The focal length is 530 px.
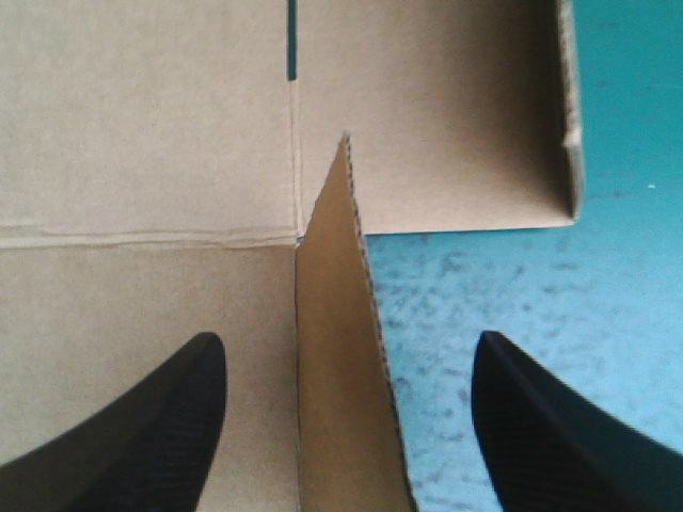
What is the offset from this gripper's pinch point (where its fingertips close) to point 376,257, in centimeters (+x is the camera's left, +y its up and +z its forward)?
(-1.2, 2.2, 8.3)

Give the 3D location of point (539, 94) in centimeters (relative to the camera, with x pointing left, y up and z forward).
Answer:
(-8.4, 5.8, 22.4)

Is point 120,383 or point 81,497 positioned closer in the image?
point 81,497

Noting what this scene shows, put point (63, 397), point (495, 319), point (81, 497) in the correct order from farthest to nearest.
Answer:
point (495, 319) → point (63, 397) → point (81, 497)

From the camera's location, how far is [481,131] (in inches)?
8.59

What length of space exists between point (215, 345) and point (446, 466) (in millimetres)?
126

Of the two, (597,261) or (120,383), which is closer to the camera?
(120,383)

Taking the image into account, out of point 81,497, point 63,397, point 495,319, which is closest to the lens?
point 81,497

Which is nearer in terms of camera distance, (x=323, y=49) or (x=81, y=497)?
(x=81, y=497)

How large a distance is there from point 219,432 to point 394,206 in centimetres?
11.7

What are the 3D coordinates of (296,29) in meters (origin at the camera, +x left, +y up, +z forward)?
(0.018, 0.082, 0.214)

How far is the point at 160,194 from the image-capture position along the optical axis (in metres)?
0.198

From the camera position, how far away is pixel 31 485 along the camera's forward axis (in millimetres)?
64

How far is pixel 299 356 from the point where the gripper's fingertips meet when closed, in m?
0.071

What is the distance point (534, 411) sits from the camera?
3.46 inches

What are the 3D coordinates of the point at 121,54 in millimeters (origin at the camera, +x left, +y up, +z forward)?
(85, 68, 206)

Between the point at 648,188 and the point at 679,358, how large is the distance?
0.070 m

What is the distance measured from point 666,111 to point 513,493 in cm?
19.6

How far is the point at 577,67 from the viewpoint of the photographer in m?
0.227

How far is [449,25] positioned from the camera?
22.4 cm

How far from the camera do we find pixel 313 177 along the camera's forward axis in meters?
0.206

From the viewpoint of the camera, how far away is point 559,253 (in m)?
0.214

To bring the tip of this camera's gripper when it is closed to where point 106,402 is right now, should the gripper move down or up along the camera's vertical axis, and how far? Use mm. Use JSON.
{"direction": "down", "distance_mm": 27}

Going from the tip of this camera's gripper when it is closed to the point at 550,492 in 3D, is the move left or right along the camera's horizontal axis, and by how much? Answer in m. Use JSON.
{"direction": "right", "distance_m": 0.031}

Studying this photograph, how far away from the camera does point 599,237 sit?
0.712 ft

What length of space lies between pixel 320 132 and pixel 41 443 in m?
0.148

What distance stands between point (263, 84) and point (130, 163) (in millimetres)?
59
